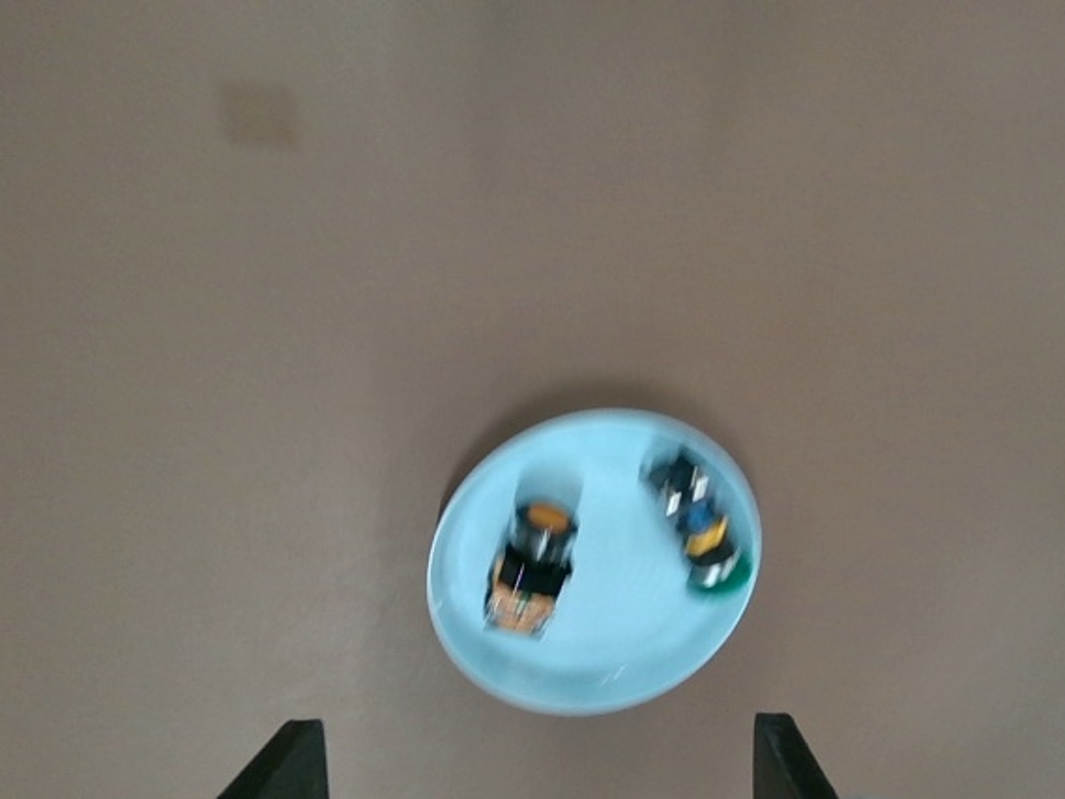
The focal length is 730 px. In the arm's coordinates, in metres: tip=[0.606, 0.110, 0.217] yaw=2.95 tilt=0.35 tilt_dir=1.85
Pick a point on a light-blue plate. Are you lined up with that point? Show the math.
Light-blue plate: pixel (631, 631)
Going straight down, the gripper lands at: (496, 413)
Gap right in the picture ≈ 0.070 m
Gap up in the picture ≈ -0.141 m
Picture right, in the arm's axes = (cos(yaw), sin(yaw)) = (cos(2.95), sin(2.95)) = (-0.982, 0.190)
Picture up, in the arm's axes = (-sin(yaw), cos(yaw)) = (-0.190, -0.982)
Move = gap right * picture right + gap up * picture up = 0.070 * (-0.982, 0.190) + (-0.141) * (-0.190, -0.982) = (-0.042, 0.152) m
Target = tip + move = (0.606, 0.110) + (-0.042, 0.152) = (0.564, 0.262) m
Length of the move = sqrt((-0.042)^2 + 0.152^2) = 0.158 m
Lined up (within 0.02 m)? 0.158 >= 0.02, so no
